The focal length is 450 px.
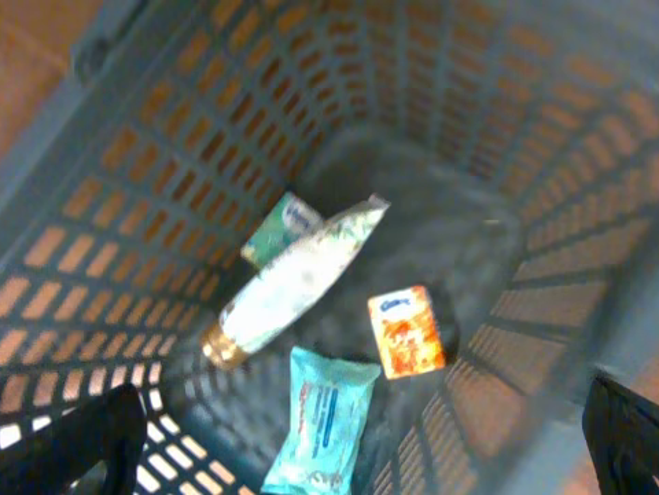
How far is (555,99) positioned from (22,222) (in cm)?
31.2

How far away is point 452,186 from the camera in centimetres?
43.4

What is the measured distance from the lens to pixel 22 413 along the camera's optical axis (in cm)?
31.6

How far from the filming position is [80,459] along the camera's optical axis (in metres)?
0.08

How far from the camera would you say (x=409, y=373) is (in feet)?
1.27

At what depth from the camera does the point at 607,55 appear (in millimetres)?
207

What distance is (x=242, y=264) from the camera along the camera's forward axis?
45.4 centimetres

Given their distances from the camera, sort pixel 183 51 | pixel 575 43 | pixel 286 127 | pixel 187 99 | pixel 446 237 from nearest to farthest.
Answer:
pixel 575 43 < pixel 183 51 < pixel 187 99 < pixel 286 127 < pixel 446 237

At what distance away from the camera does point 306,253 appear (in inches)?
15.80

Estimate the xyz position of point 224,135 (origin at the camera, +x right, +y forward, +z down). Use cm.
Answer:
(-7.7, 33.8, -8.3)

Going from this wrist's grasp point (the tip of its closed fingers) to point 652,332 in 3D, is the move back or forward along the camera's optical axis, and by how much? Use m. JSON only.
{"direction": "forward", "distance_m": 0.062}

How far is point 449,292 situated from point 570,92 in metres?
0.22

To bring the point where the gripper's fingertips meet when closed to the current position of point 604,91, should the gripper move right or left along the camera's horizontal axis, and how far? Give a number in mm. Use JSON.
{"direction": "right", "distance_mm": 140}

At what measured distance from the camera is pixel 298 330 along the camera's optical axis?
443 millimetres

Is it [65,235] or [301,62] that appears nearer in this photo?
[65,235]

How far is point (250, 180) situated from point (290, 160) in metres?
0.05

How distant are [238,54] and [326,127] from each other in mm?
158

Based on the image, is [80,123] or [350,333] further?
[350,333]

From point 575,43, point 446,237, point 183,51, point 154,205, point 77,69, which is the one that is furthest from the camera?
point 446,237

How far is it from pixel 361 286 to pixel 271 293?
0.292 feet

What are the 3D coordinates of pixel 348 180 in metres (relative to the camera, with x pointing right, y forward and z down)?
(0.020, 0.460, -0.068)

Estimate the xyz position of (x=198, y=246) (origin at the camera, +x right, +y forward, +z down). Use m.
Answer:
(-0.111, 0.394, -0.001)

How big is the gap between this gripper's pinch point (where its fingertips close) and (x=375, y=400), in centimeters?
32.7

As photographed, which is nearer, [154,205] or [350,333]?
[154,205]

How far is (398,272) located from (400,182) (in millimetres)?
92

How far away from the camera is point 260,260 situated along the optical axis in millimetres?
436

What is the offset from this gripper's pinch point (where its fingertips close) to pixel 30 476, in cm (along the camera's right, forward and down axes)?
(-5.1, -2.7, -0.1)
